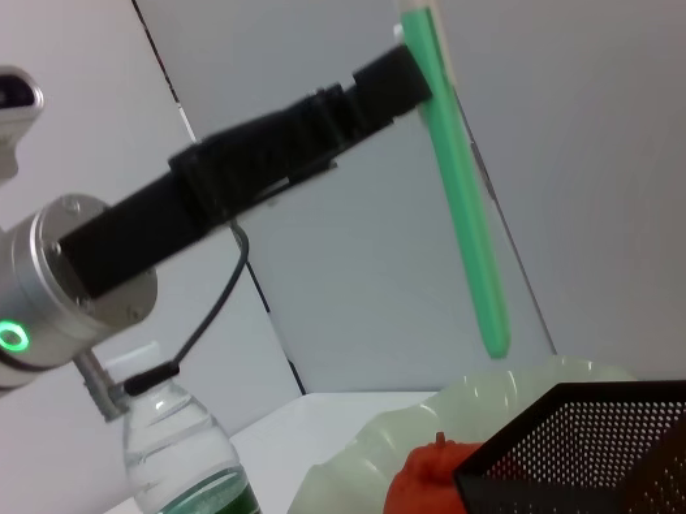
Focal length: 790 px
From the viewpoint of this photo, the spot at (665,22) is 466 mm away.
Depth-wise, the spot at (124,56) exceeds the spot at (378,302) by 121 mm.
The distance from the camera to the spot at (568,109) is 539 mm.
